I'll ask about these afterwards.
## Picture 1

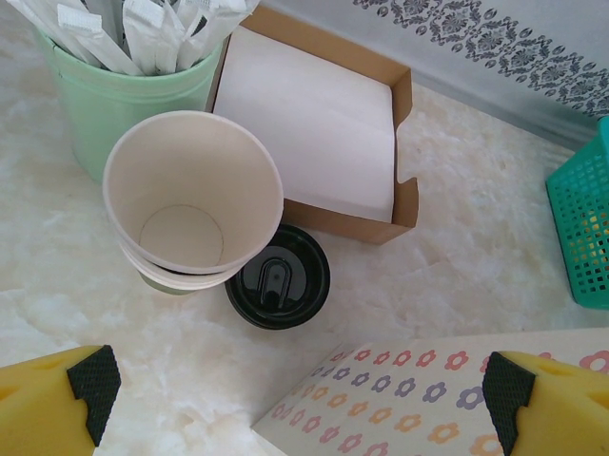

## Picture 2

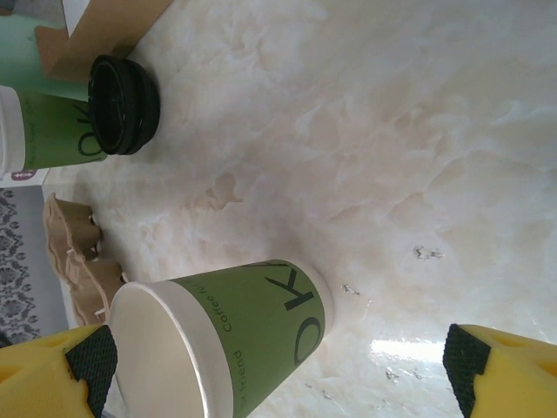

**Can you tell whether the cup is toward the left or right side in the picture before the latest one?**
Left.

